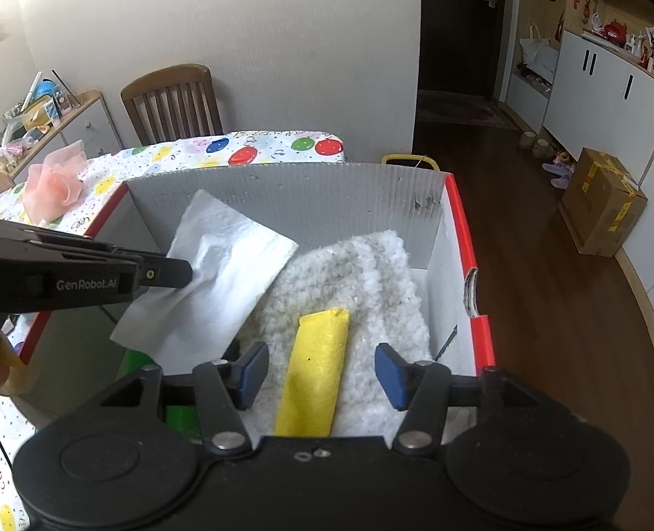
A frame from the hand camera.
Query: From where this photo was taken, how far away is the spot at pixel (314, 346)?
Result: 17.7 centimetres
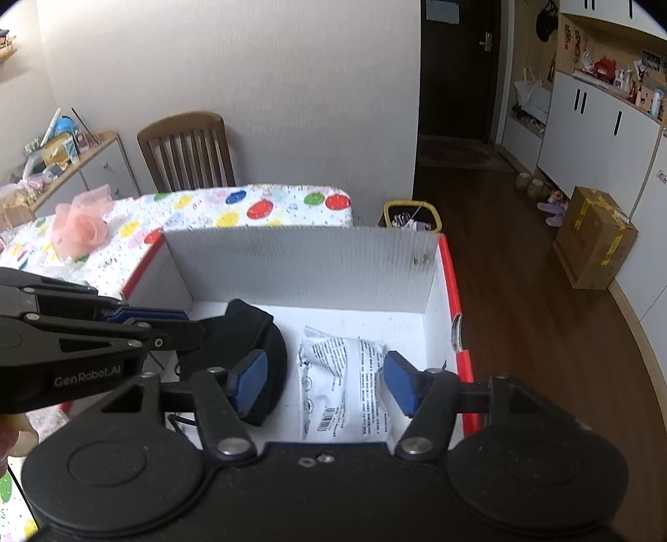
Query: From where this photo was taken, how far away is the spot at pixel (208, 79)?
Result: 91.9 centimetres
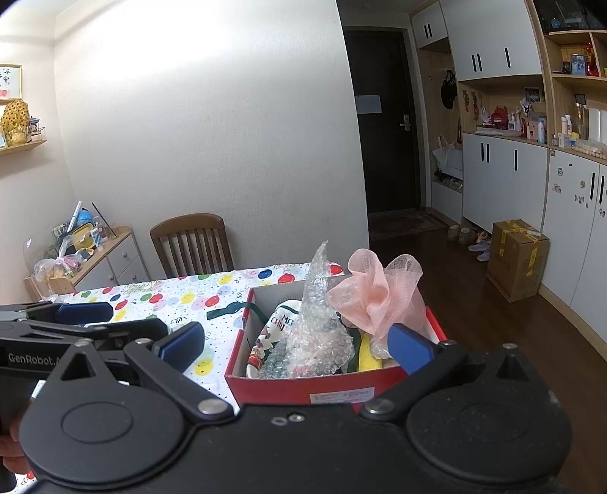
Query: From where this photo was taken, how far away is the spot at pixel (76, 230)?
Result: 105.5 centimetres
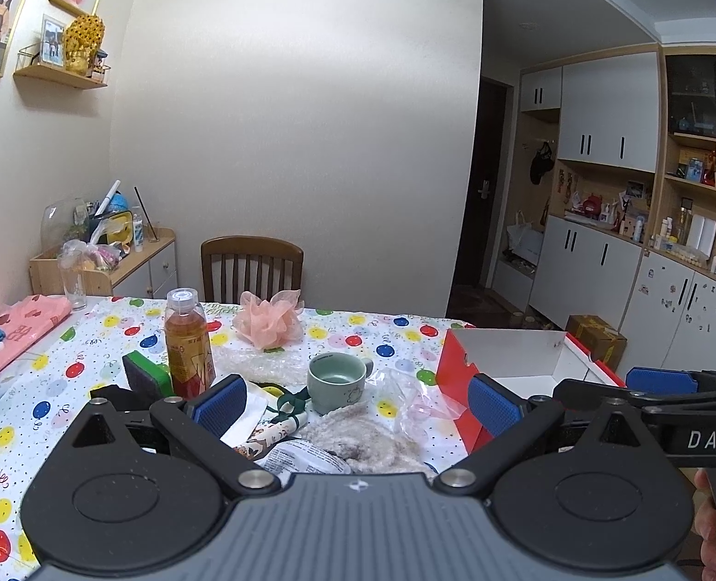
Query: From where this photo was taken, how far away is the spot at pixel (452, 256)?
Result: 157.6 centimetres
